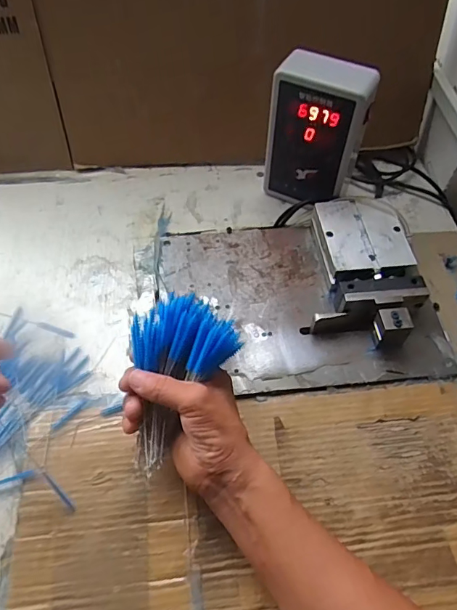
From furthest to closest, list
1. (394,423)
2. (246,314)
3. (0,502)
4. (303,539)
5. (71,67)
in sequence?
(71,67), (246,314), (394,423), (0,502), (303,539)

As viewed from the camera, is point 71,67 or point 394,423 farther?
point 71,67

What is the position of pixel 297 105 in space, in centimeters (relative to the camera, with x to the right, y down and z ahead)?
(8.0, -22.9, 53.0)

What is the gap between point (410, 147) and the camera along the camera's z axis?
2.289 feet

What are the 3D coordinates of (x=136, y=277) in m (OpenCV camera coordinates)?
(-0.115, -0.035, 0.572)

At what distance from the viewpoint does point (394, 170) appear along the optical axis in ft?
2.200

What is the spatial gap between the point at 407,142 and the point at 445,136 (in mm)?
57

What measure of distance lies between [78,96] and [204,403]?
0.492 meters

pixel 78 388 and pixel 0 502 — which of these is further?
pixel 78 388

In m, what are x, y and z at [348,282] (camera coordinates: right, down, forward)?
(0.134, -0.026, 0.513)

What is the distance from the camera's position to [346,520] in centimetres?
41.7

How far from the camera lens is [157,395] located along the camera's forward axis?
37.8 cm

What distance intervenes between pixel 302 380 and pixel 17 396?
29.3 centimetres

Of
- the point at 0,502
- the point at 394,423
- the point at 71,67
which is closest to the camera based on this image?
the point at 0,502

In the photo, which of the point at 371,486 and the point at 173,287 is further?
the point at 173,287

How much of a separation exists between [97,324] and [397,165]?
478mm

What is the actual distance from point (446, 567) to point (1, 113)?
753 mm

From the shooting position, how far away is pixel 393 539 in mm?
407

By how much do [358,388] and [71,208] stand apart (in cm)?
44.6

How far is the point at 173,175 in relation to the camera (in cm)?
68.3

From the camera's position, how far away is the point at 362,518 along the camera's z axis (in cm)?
41.7

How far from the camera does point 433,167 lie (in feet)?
2.234

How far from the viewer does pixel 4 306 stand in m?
0.540
